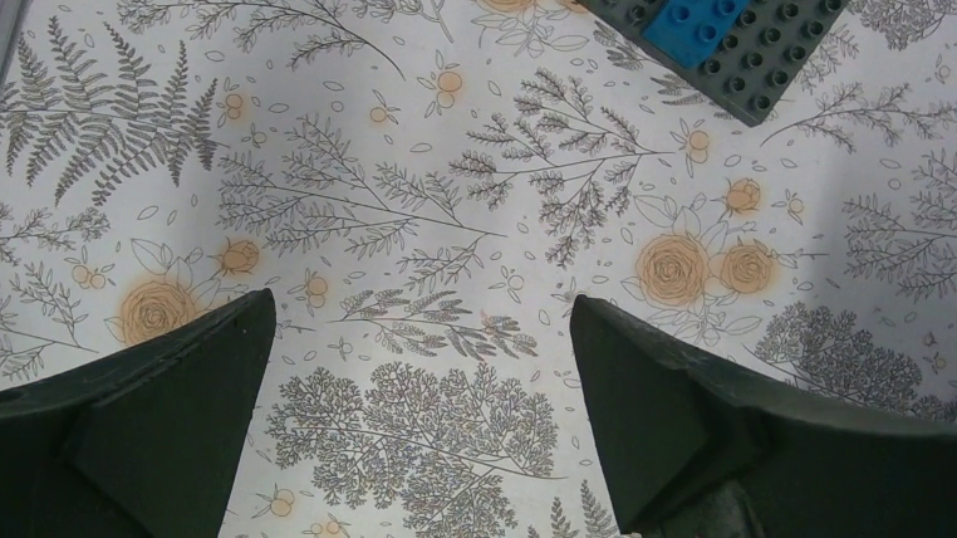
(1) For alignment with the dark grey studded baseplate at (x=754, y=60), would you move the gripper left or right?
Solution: right
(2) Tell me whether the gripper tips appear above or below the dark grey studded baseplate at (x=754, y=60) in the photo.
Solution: below
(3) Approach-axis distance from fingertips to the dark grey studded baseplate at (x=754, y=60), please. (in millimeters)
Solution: 175 millimeters
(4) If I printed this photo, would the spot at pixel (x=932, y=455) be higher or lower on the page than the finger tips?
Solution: lower
